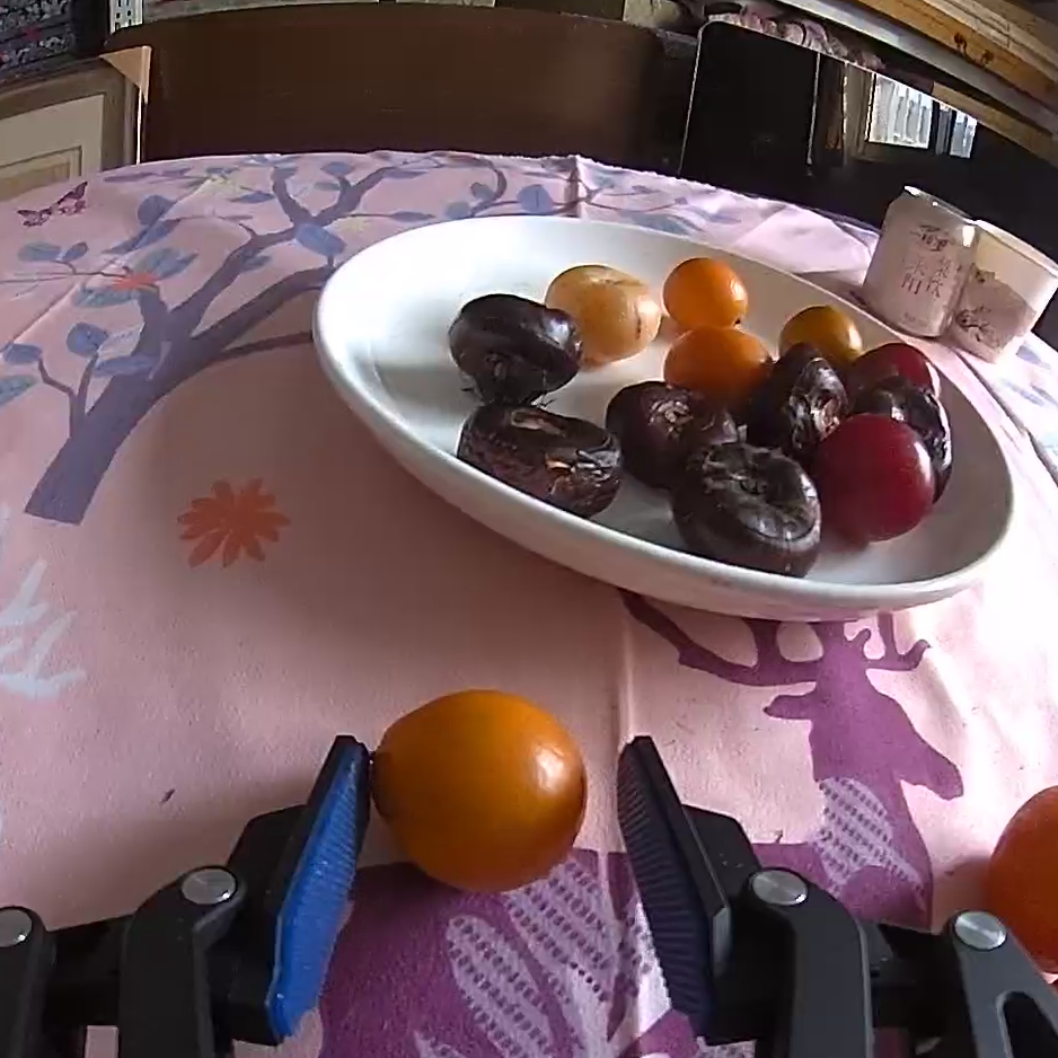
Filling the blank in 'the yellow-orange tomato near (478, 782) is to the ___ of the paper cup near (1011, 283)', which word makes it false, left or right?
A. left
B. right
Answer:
B. right
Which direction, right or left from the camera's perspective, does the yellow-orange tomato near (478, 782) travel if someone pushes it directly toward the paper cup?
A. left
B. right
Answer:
B. right
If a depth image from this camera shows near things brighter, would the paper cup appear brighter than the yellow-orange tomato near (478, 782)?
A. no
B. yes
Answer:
A. no
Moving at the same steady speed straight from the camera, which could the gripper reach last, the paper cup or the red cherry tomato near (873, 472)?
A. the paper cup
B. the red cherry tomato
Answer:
A. the paper cup
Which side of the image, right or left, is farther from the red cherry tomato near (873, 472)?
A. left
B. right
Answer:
A. left
